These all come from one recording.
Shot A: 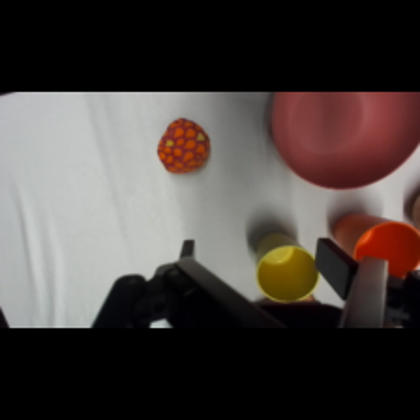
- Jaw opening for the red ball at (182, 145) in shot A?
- Around 0.06 m, I'd say.
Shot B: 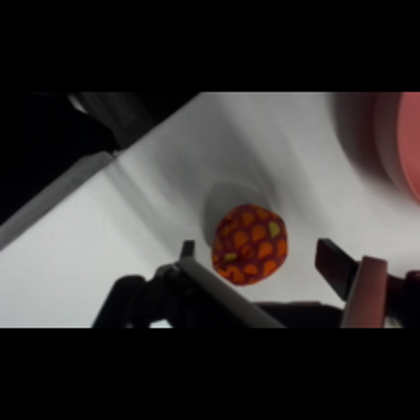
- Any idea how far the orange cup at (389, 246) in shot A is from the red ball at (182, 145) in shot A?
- I'd say 0.31 m.
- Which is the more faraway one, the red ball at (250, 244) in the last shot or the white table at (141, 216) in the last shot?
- I'd go with the white table.
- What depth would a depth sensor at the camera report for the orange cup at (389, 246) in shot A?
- Somewhere near 0.31 m.
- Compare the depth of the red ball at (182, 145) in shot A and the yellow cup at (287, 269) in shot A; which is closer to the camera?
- The red ball is nearer.
